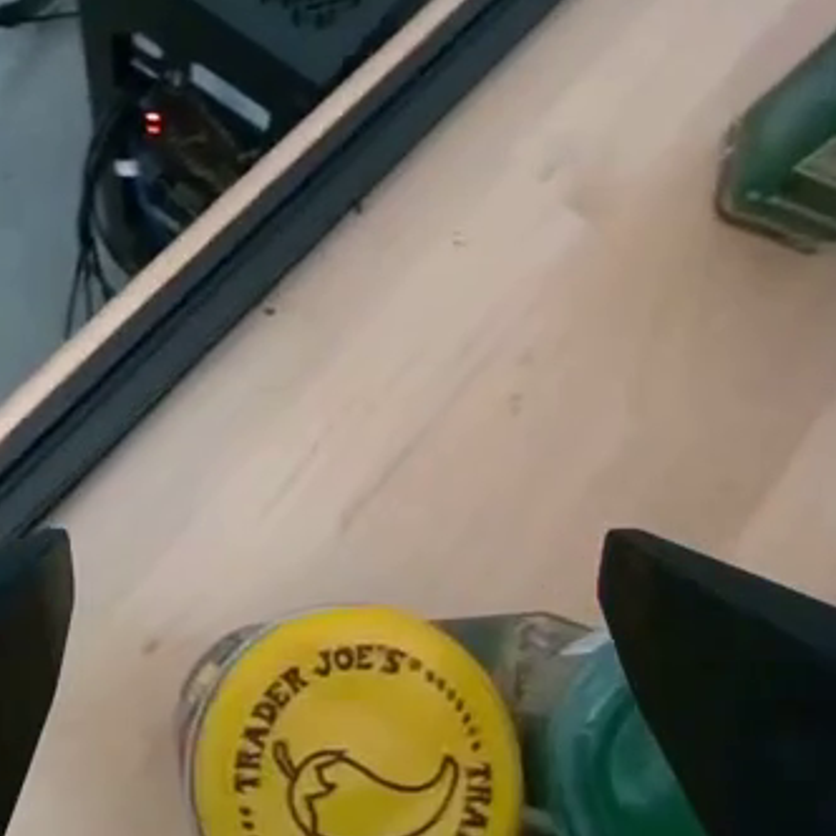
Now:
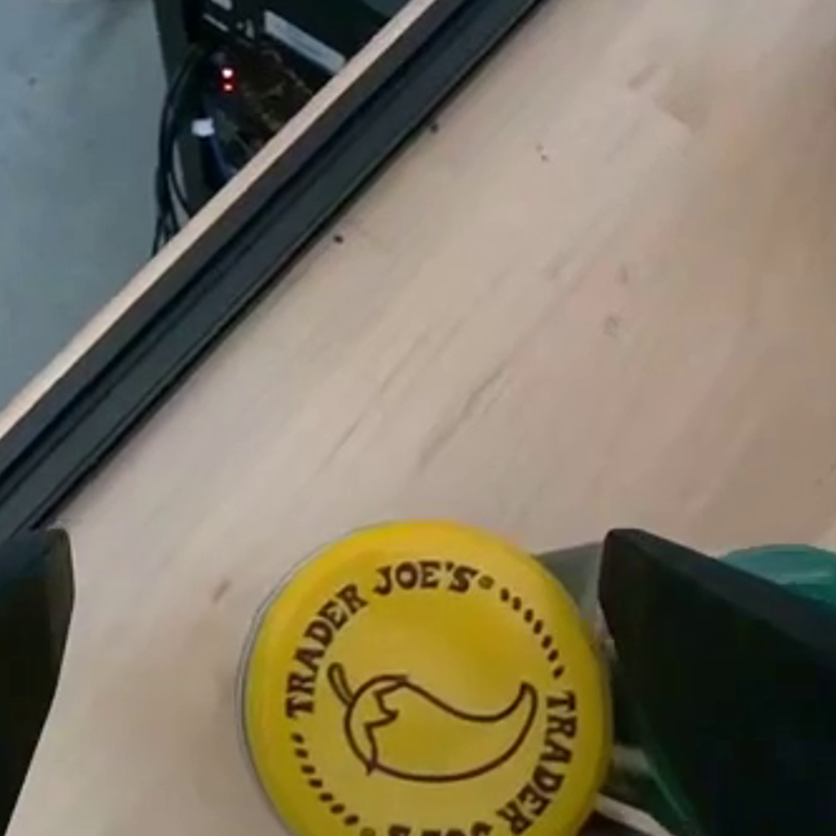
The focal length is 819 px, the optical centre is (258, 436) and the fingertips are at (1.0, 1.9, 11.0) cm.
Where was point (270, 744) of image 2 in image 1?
[219, 817]
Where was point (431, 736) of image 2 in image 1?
[365, 806]
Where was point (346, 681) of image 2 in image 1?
[289, 757]
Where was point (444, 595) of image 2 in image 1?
[377, 676]
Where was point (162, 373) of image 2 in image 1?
[120, 419]
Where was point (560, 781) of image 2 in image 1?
out of view
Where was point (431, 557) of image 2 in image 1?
[365, 641]
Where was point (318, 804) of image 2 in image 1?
out of view
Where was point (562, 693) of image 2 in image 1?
[480, 764]
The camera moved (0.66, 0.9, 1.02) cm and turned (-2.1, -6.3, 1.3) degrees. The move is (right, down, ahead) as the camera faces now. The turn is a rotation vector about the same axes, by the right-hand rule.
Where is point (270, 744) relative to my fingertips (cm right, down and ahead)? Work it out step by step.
In image 1: (219, 817)
Lens distortion: small
With the camera's turn undone = (219, 817) rotated by (2.1, 6.3, -1.3) degrees = (317, 781)
Shift in x = 317 − 270 = 47 px
Pixels from centre = 317 − 258 = 59 px
Depth = (focal length × move right − pixels from centre × move ahead) ÷ shift = (819 × 0.66 − 59 × 1.02) ÷ 47 = (540.54 − 60.18) ÷ 47 = 480.36 ÷ 47 = 10.2 cm
Right of the camera = (x − centre x) × depth ÷ focal length = (270 − 258) × 10.2 ÷ 819 = 0.1 cm
Down from the camera = (y − centre y) × depth ÷ focal length = (744 − 436) × 10.2 ÷ 819 = 3.8 cm
From the fingertips = (right, down, depth) − fingertips = (0.1, 3.8, 10.2) − (1.0, 1.9, 11.0) = (-0.9, 1.9, -0.8) cm
Between the fingers? maybe
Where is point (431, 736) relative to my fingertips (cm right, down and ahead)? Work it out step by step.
In image 1: (365, 806)
Lens distortion: small
With the camera's turn undone = (365, 806) rotated by (2.1, 6.3, -1.3) degrees = (464, 774)
Shift in y = 774 − 736 = 38 px
Pixels from centre = 774 − 436 = 338 px
Depth = (focal length × move down − pixels from centre × move ahead) ÷ shift = (819 × 0.9 − 338 × 1.02) ÷ 38 = (737.1 − 344.76) ÷ 38 = 392.34 ÷ 38 = 10.3 cm
Right of the camera = (x − centre x) × depth ÷ focal length = (431 − 258) × 10.3 ÷ 819 = 2.2 cm
Down from the camera = (y − centre y) × depth ÷ focal length = (736 − 436) × 10.3 ÷ 819 = 3.8 cm
From the fingertips = (right, down, depth) − fingertips = (2.2, 3.8, 10.3) − (1.0, 1.9, 11.0) = (1.2, 1.9, -0.7) cm
Between the fingers? maybe
